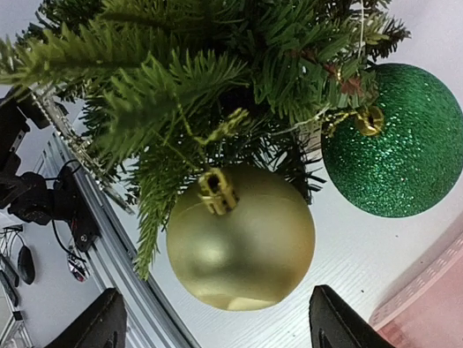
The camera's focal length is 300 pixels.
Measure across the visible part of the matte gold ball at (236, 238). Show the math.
Physical size ≈ 5.4 cm
Endpoints: (167, 238), (314, 238)
Size in pixels = 314 - 167 = 147 px
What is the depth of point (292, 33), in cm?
8.8
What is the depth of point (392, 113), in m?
0.108
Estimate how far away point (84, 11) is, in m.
0.119
